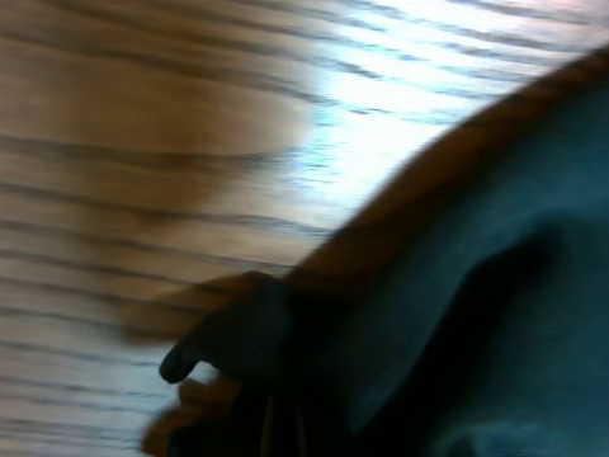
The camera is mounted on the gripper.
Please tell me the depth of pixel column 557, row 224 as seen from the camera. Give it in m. 0.09 m.
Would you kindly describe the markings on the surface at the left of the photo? It has dark, wavy grain lines running roughly from side to side.
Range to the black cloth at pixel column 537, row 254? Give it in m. 0.09 m.
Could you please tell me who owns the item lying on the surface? Sorry, the photo can't show that.
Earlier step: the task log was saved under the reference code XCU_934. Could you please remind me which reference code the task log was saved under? XCU_934
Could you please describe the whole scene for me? A dark, bluish-green piece of fabric lies bunched up across the right and lower part of the view. Beneath it is a brown wooden surface with a bright patch of reflected light near the top. The picture is somewhat blurry, and the bottom is in deep shadow.
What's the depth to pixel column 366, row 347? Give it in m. 0.09 m.
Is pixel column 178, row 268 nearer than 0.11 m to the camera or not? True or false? True.
